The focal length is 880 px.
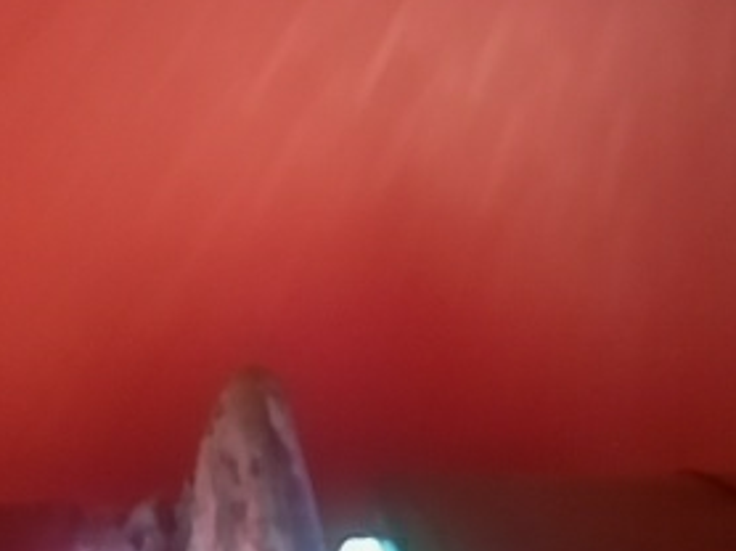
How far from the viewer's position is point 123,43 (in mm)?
101

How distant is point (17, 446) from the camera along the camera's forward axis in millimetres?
106

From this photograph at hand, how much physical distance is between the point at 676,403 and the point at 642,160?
27 mm

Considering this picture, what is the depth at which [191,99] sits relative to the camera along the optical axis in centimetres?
10.2

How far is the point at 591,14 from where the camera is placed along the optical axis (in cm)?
10.1

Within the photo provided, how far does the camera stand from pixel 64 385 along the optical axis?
0.105 m

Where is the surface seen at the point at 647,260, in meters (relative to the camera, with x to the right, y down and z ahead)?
(0.031, -0.002, 0.103)

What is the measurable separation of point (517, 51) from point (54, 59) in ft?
0.179

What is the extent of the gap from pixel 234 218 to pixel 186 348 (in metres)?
0.017

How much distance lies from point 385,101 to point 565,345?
34 millimetres

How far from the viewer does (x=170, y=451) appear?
0.106 metres

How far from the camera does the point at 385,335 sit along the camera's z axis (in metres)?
0.104

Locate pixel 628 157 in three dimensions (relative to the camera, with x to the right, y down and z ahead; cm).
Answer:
(2.9, -1.3, 10.2)

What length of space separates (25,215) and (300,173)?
0.114 feet

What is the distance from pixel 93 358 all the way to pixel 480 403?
0.046 metres

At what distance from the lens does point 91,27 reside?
0.101 metres

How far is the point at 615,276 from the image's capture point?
0.339 ft

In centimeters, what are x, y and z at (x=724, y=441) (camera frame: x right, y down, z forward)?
(3.9, 1.8, 10.5)
